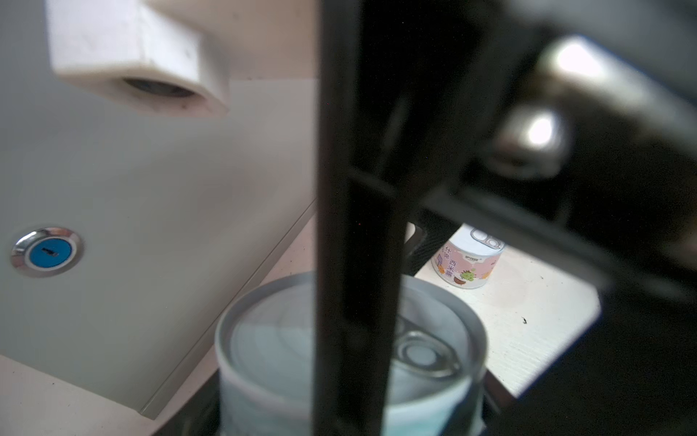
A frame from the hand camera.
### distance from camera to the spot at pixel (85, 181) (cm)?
14.4 cm, roughly.

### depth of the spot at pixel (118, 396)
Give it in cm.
Around 19.0 cm.

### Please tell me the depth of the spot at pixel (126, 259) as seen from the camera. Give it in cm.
Its depth is about 17.4 cm.

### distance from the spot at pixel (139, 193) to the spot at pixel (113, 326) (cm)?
Roughly 9.2 cm in a straight line.

